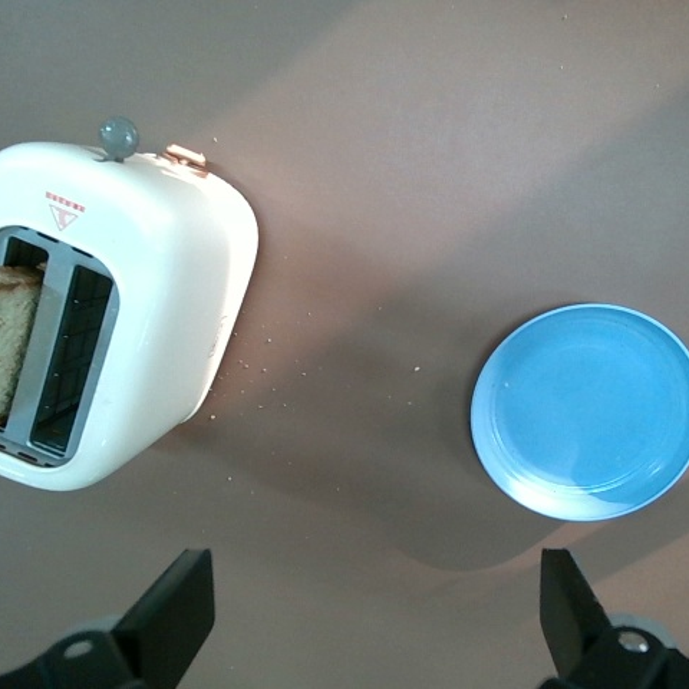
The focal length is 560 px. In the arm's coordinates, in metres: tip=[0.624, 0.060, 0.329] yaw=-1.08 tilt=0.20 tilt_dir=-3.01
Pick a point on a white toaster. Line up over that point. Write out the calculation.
White toaster: at (138, 287)
Where the gripper would land: (429, 317)
Error right in the picture: about -0.165 m
Error up in the picture: about 0.054 m
Picture right, in the arm's axes = (cos(yaw), sin(yaw)) = (cos(-1.08), sin(-1.08)) = (0.471, -0.882)
Picture up, in the arm's axes = (-sin(yaw), cos(yaw)) = (0.882, 0.471)
Move = error right * picture right + error up * picture up = -0.165 * (0.471, -0.882) + 0.054 * (0.882, 0.471) = (-0.030, 0.171) m
New position = tip + move = (0.624, 0.060) + (-0.030, 0.171) = (0.594, 0.231) m
Distance to move = sqrt((-0.030)^2 + 0.171^2) = 0.174 m
Lined up already (within 0.02 m)? 0.174 >= 0.02, so no
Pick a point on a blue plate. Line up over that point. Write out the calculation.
Blue plate: at (589, 409)
Where the gripper would land: (429, 317)
Error right in the picture: about 0.143 m
Error up in the picture: about -0.083 m
Picture right, in the arm's axes = (cos(yaw), sin(yaw)) = (cos(-1.08), sin(-1.08)) = (0.471, -0.882)
Picture up, in the arm's axes = (-sin(yaw), cos(yaw)) = (0.882, 0.471)
Move = error right * picture right + error up * picture up = 0.143 * (0.471, -0.882) + (-0.083) * (0.882, 0.471) = (-0.006, -0.165) m
New position = tip + move = (0.624, 0.060) + (-0.006, -0.165) = (0.618, -0.105) m
Distance to move = sqrt((-0.006)^2 + (-0.165)^2) = 0.165 m
Lined up already (within 0.02 m)? 0.165 >= 0.02, so no
